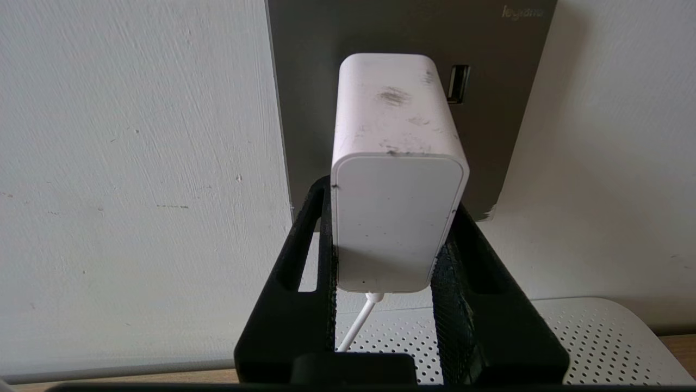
<question>To hold on to the dark grey wall socket for as long as possible while panning, which way should the camera go, left or right?</question>
<answer>Right.</answer>
<question>If the hand sits mid-frame, which side of it, left or right, has more room to spare because of the dark grey wall socket?</question>
<answer>Left.</answer>
<question>In a top-to-bottom list of what's in the photo, would the dark grey wall socket be placed ahead of the white adapter?</question>
<answer>Yes.</answer>
